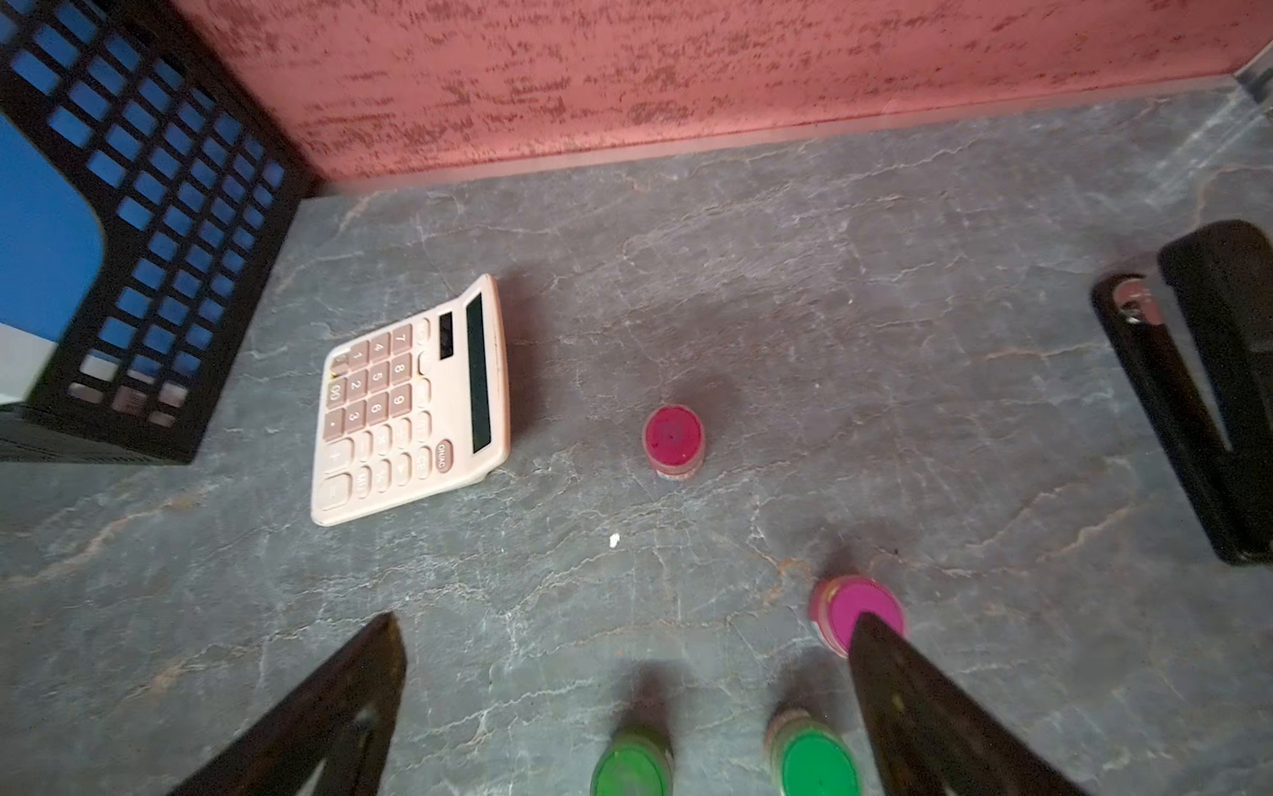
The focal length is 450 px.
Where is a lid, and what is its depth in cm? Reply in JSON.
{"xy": [824, 755], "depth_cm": 17.9}
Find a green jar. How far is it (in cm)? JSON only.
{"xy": [634, 767], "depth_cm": 18.4}
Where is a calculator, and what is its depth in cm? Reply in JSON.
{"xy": [413, 407], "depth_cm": 27.9}
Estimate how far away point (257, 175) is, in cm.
36.0
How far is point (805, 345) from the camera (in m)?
0.286
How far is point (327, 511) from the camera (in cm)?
27.0
